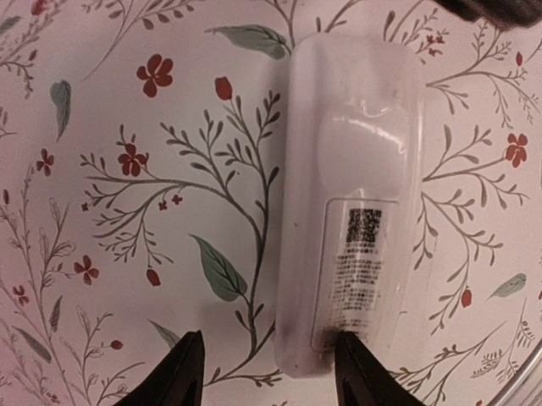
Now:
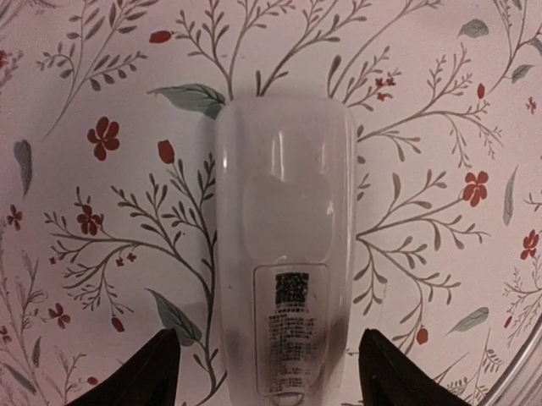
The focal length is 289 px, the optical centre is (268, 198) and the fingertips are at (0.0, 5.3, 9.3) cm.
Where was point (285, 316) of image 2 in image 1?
[353, 257]
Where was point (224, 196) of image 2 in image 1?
[299, 127]
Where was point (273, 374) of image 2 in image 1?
[331, 325]
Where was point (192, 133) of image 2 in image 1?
[252, 71]
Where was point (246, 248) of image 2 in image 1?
[321, 179]
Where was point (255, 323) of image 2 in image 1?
[321, 264]
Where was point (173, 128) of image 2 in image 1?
[231, 65]
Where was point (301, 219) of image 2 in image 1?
[377, 153]
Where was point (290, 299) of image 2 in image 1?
[360, 238]
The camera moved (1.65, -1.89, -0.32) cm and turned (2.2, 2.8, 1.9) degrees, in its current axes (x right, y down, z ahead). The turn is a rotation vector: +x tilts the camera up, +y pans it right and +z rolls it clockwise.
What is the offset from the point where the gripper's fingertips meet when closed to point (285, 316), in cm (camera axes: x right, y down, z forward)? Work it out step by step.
Same point in image 1: (353, 257)
Lens distortion: small
Without the rotation = (353, 257) rotated by (-2.2, -2.8, -1.9) degrees = (341, 265)
Shift in x = 341 - 285 = 56 px
Pixels from centre = 341 - 268 = 73 px
Depth = (focal length × move right - pixels from centre × move ahead) / shift = (289 × 1.65 - 73 × (-0.32)) / 56 = (476.85 - (-23.36)) / 56 = 500.21 / 56 = 8.9 cm
Right of the camera ≈ 0.6 cm
Down from the camera ≈ 3.8 cm
Offset = (right, down, depth) - fingertips = (0.6, 3.8, 8.9) - (0.0, 5.3, 9.3) = (0.6, -1.5, -0.4) cm
Would closing now pinch that exact spot? maybe
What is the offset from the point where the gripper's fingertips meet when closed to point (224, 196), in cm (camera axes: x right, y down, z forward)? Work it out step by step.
Same point in image 1: (299, 127)
Lens distortion: small
Without the rotation = (299, 127) rotated by (-2.2, -2.8, -1.9) degrees = (282, 138)
Shift in x = 282 - 224 = 58 px
Pixels from centre = 282 - 268 = 14 px
Depth = (focal length × move right - pixels from centre × move ahead) / shift = (289 × 1.65 - 14 × (-0.32)) / 58 = (476.85 - (-4.48)) / 58 = 481.33 / 58 = 8.3 cm
Right of the camera = (x - centre x) × depth / focal length = (224 - 268) × 8.3 / 289 = -1.3 cm
Down from the camera = (y - centre y) × depth / focal length = (196 - 198) × 8.3 / 289 = -0.1 cm
Offset = (right, down, depth) - fingertips = (-1.3, -0.1, 8.3) - (0.0, 5.3, 9.3) = (-1.3, -5.4, -1.0) cm
Would closing now pinch that exact spot? no
